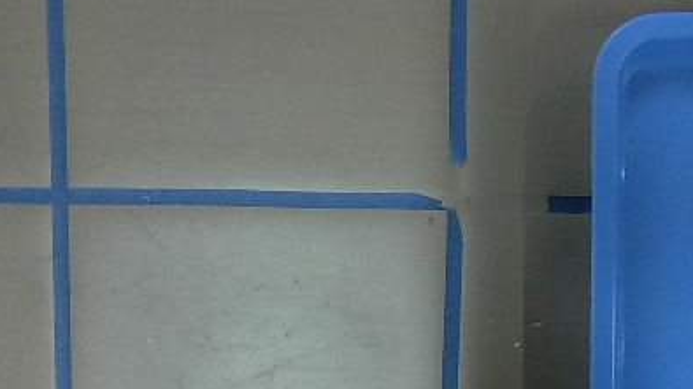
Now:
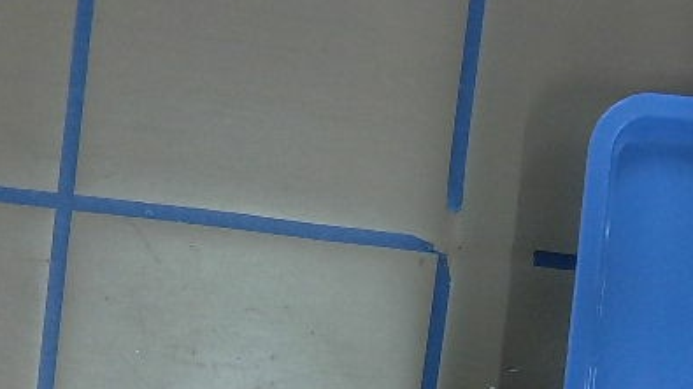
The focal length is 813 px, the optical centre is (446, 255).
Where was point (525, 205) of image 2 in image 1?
[532, 149]
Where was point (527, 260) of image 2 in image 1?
[540, 207]
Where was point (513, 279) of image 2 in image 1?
[527, 228]
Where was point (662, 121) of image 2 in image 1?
[669, 42]
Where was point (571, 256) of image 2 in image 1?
[585, 198]
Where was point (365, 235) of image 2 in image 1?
[368, 198]
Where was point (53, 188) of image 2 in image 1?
[47, 184]
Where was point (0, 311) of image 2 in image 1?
[10, 313]
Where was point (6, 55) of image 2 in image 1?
out of view
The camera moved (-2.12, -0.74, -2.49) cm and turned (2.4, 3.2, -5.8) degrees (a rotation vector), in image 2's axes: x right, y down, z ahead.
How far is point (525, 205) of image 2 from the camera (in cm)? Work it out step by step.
Same point in image 1: (532, 149)
Lens distortion: small
Without the rotation = (532, 149) rotated by (-2.4, -3.2, 5.8) degrees = (495, 191)
Disparity in x = 495 - 525 = -30 px
Pixels from centre = 495 - 446 = 49 px
Depth = (focal length * move right - pixels from centre * move ahead) / disparity = (813 * (-2.12) - 49 * (-2.49)) / (-30) = (-1723.56 - (-122.01)) / (-30) = -1601.55 / (-30) = 53.4 cm
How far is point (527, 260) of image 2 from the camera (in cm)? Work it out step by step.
Same point in image 1: (540, 207)
Lens distortion: small
Without the rotation = (540, 207) rotated by (-2.4, -3.2, 5.8) degrees = (497, 249)
Disparity in x = 497 - 527 = -30 px
Pixels from centre = 497 - 446 = 51 px
Depth = (focal length * move right - pixels from centre * move ahead) / disparity = (813 * (-2.12) - 51 * (-2.49)) / (-30) = (-1723.56 - (-126.99)) / (-30) = -1596.57 / (-30) = 53.2 cm
